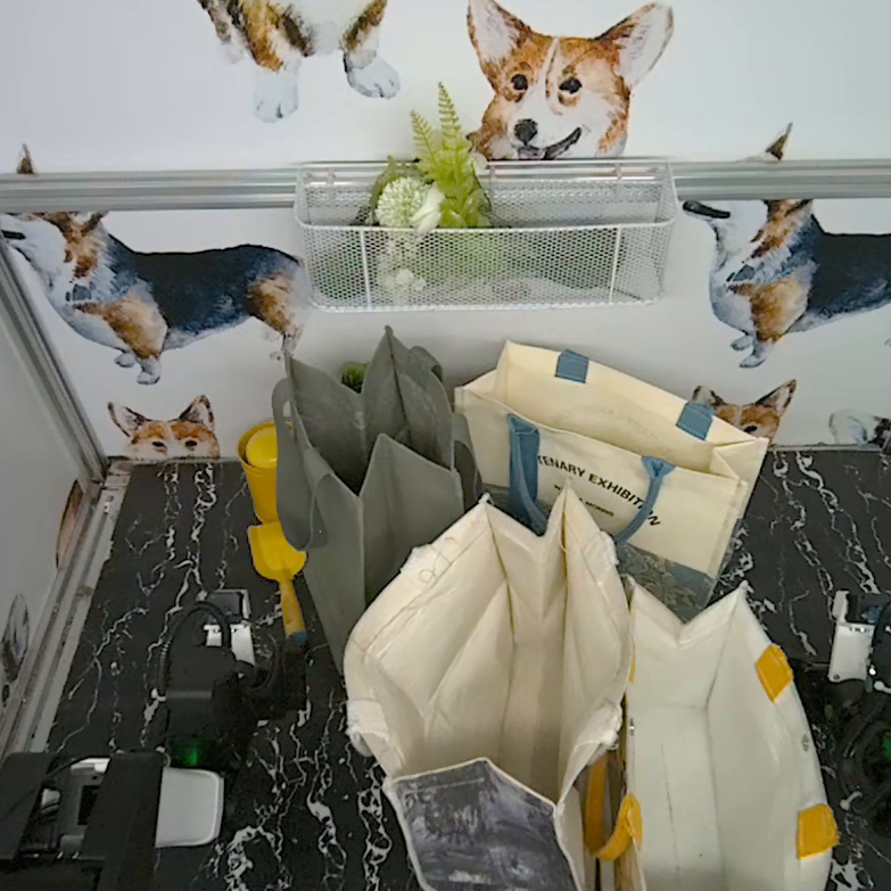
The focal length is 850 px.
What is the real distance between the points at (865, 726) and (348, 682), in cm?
45.7
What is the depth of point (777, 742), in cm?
76.2
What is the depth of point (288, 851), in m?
0.881
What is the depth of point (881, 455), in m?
1.256
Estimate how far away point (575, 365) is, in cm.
102.0
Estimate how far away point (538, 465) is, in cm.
100.8
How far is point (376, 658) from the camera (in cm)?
79.9
